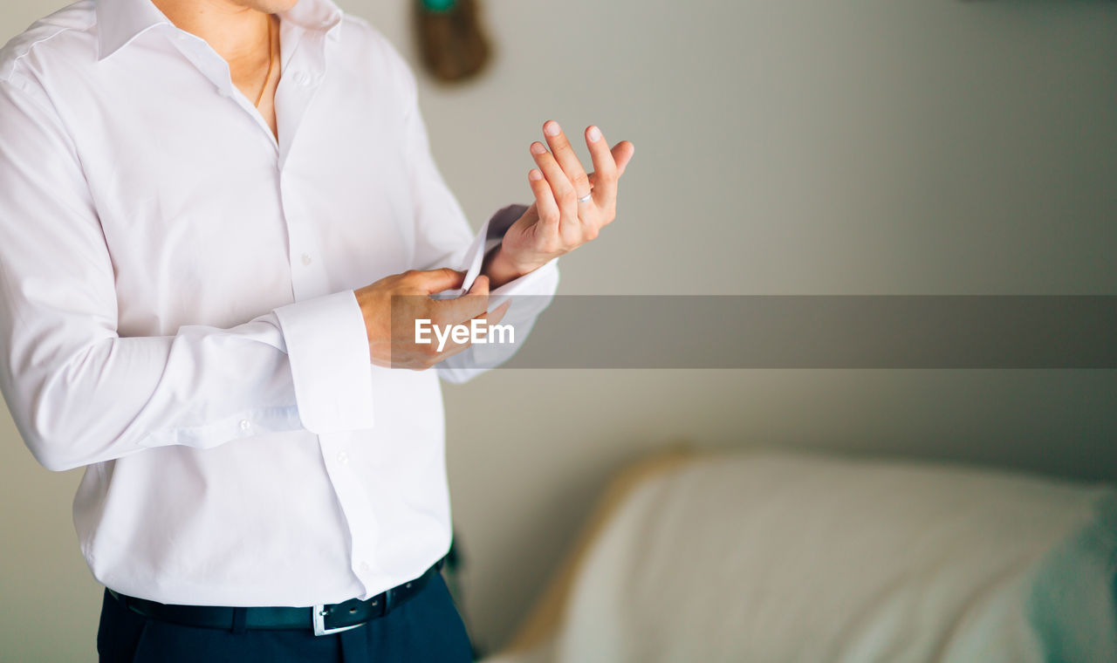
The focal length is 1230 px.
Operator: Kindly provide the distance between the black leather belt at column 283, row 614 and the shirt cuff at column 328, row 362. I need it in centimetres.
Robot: 26.3 cm.
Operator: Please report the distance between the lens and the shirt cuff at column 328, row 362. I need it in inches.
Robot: 44.5 in.
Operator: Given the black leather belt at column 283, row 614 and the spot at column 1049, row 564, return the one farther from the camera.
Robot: The spot at column 1049, row 564.
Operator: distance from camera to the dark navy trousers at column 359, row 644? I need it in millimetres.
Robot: 1221 mm.
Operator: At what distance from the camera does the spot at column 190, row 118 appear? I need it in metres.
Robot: 1.210 m.
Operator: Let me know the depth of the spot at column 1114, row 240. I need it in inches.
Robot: 71.0 in.
